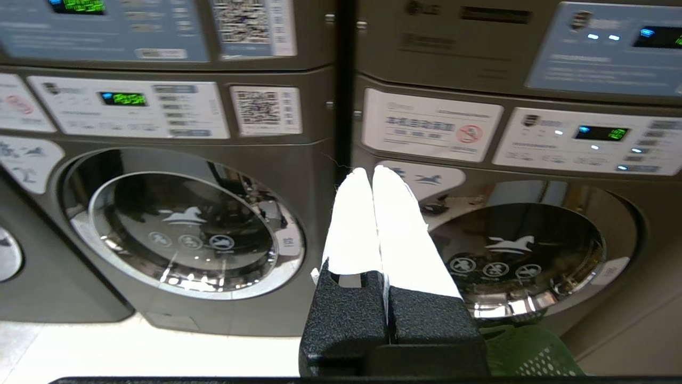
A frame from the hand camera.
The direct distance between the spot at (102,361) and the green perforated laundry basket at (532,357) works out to 135.3 cm.
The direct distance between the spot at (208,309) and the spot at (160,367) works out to 31.3 cm.
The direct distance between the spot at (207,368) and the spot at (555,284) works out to 107.6 cm.
